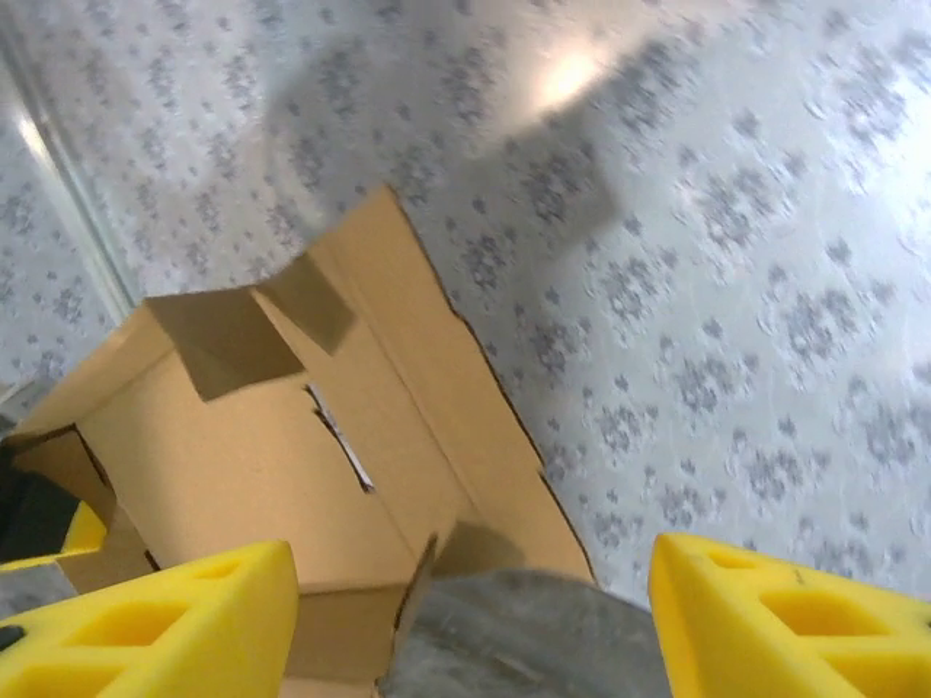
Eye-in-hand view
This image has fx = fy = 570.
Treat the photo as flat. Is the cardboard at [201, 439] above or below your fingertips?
Above
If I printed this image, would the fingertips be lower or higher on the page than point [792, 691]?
Higher
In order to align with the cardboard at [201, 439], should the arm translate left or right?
Left
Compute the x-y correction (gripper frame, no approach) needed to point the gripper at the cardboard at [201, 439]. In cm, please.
15.0 centimeters left; 11.0 centimeters down
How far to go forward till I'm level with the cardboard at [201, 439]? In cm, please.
About 19.7 centimeters
